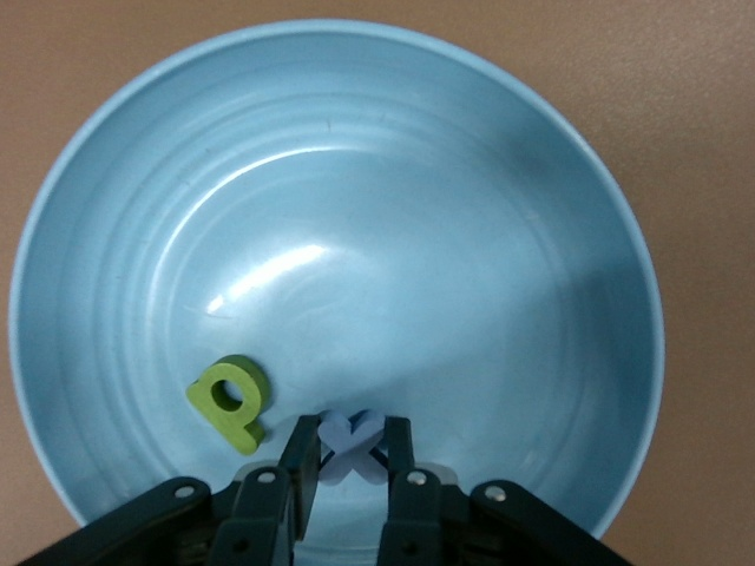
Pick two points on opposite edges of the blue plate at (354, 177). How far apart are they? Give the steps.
Physical span ≈ 18.9 cm
Opposite edges: (16, 266), (656, 284)
Span in the image = √((656 − 16)² + (284 − 266)²) = 640 px
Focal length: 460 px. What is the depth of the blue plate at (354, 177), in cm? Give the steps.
Distance = focal length × physical span / span in the image = 460 × 18.9 / 640 = 13.6 cm
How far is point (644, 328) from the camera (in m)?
0.131
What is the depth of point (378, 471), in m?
0.156
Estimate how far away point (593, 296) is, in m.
0.141
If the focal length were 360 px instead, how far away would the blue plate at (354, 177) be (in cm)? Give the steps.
Distance = focal length × physical span / span in the image = 360 × 18.9 / 640 = 10.6 cm
